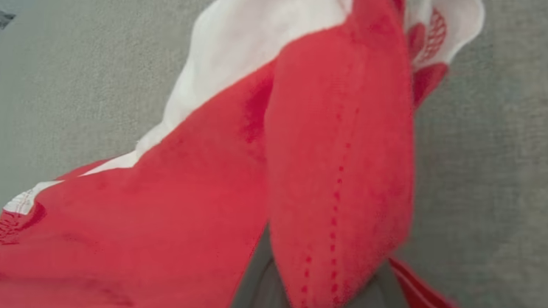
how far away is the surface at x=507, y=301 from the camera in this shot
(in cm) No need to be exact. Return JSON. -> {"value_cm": 9}
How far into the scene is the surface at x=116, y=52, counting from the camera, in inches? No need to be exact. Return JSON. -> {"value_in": 9}
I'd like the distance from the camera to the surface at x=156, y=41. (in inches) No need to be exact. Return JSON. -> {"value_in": 8}
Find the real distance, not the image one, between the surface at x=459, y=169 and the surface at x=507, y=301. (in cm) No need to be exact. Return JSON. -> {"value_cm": 4}
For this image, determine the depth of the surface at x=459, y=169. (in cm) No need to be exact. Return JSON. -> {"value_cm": 10}
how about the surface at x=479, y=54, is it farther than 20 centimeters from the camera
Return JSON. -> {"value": false}
